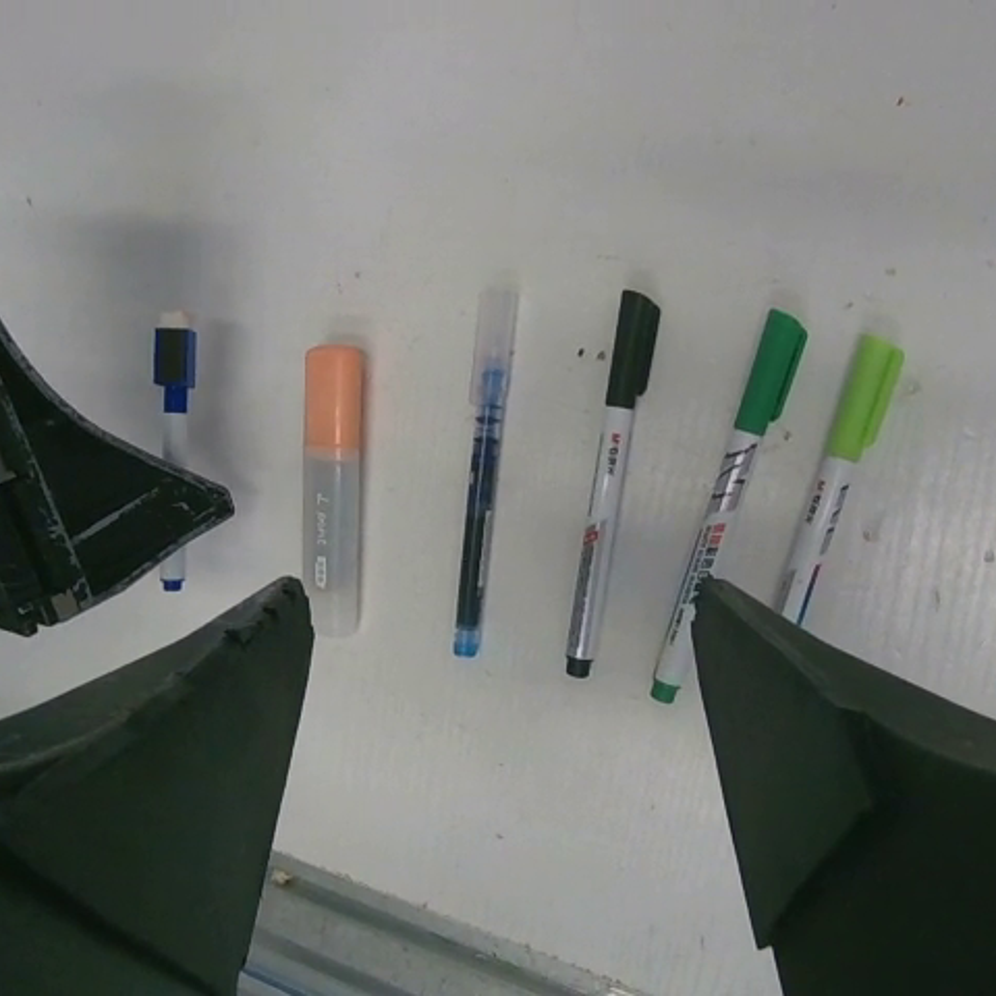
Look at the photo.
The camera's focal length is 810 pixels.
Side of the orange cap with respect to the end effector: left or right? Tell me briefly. Easy: left.
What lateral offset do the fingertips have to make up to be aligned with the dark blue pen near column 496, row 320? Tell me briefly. Something like 0.5 cm left.
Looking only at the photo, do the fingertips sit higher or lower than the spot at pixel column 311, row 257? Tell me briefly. The fingertips are lower in the photo.
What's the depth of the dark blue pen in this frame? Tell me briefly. Approximately 31.2 cm.
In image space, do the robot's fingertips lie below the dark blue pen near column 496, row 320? Yes.
